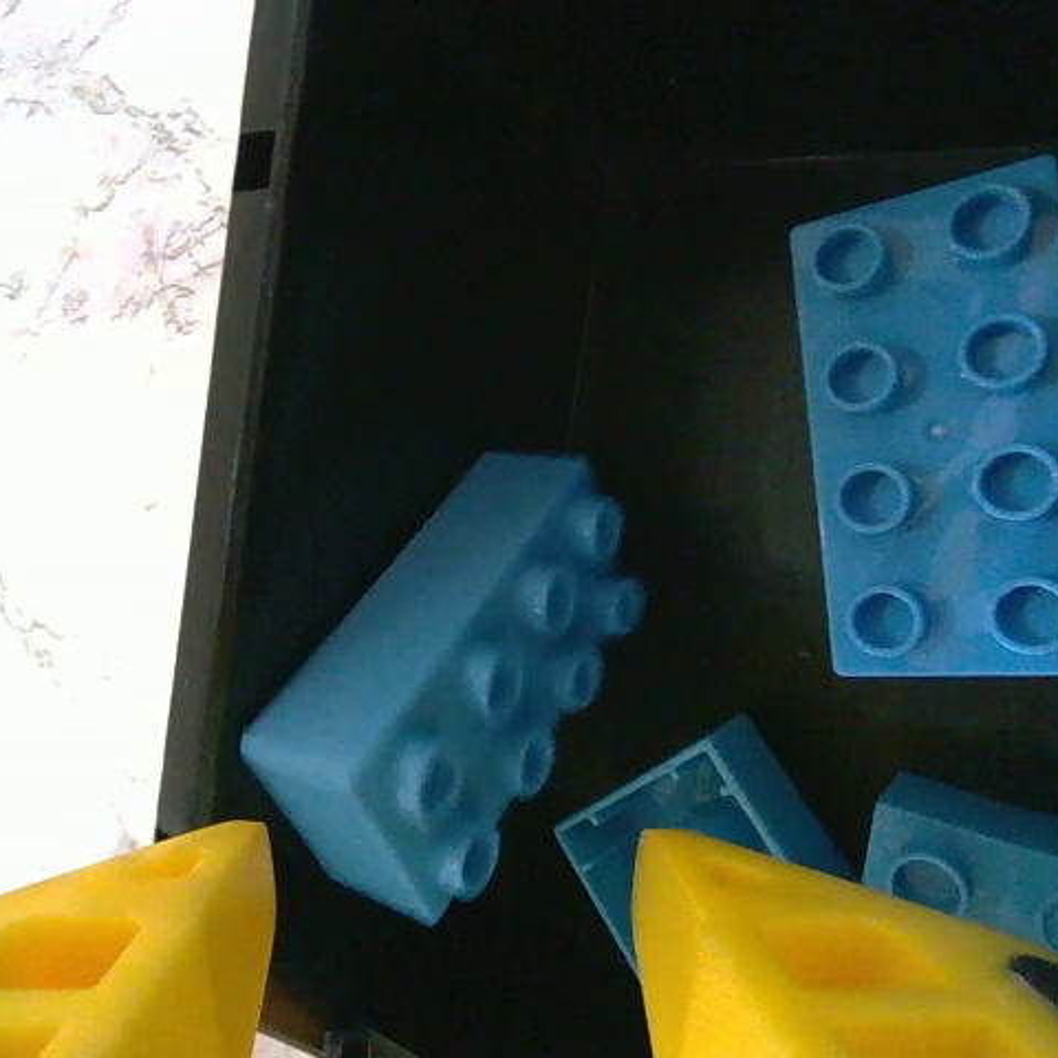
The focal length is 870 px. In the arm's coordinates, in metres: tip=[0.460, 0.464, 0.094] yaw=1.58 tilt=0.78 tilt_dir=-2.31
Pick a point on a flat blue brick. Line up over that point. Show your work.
Flat blue brick: at (944, 422)
Going straight down, the gripper lands at: (637, 791)
Offset right in the picture ~ 0.042 m
Offset up in the picture ~ 0.052 m
Picture right, in the arm's axes = (cos(yaw), sin(yaw)) = (cos(1.58), sin(1.58)) = (-0.009, 1.000)
Picture up, in the arm's axes = (-sin(yaw), cos(yaw)) = (-1.000, -0.009)
Move = offset right * picture right + offset up * picture up = 0.042 * (-0.009, 1.000) + 0.052 * (-1.000, -0.009) = (-0.052, 0.042) m
Target = tip + move = (0.460, 0.464) + (-0.052, 0.042) = (0.408, 0.506) m
Length of the move = sqrt((-0.052)**2 + 0.042**2) = 0.067 m
Lined up to begin with (within 0.02 m)? 0.067 >= 0.02, so no
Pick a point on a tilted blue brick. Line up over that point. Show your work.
Tilted blue brick: at (450, 706)
Going straight down, the gripper lands at: (637, 791)
Offset right in the picture ~ -0.011 m
Offset up in the picture ~ 0.015 m
Picture right, in the arm's axes = (cos(yaw), sin(yaw)) = (cos(1.58), sin(1.58)) = (-0.009, 1.000)
Picture up, in the arm's axes = (-sin(yaw), cos(yaw)) = (-1.000, -0.009)
Move = offset right * picture right + offset up * picture up = -0.011 * (-0.009, 1.000) + 0.015 * (-1.000, -0.009) = (-0.015, -0.011) m
Target = tip + move = (0.460, 0.464) + (-0.015, -0.011) = (0.445, 0.453) m
Length of the move = sqrt((-0.015)**2 + (-0.011)**2) = 0.019 m
Lined up to begin with (within 0.02 m)? 0.019 < 0.02, so yes
